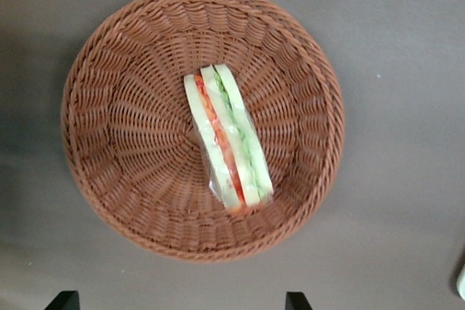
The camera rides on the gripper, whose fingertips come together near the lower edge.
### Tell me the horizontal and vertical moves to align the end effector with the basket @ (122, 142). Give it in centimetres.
I'd say 9.2 cm left and 5.7 cm up.

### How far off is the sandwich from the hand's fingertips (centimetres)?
Approximately 19.2 cm.

